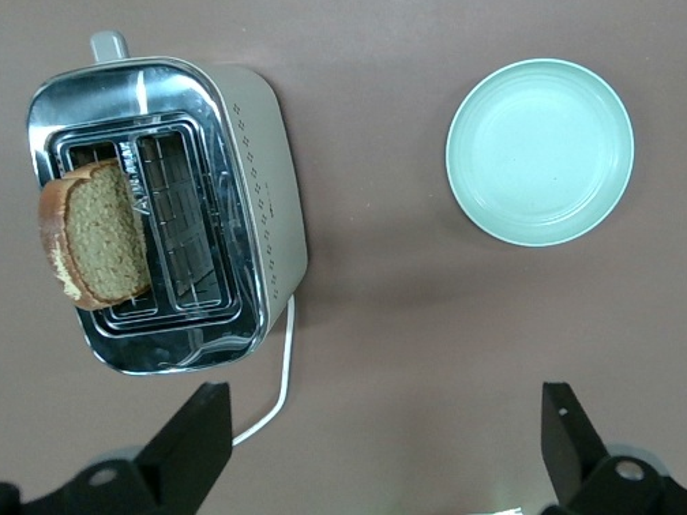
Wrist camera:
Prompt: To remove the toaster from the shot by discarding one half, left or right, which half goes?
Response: left

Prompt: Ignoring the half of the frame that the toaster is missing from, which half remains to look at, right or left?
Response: left

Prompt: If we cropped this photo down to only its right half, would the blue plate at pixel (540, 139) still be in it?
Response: yes

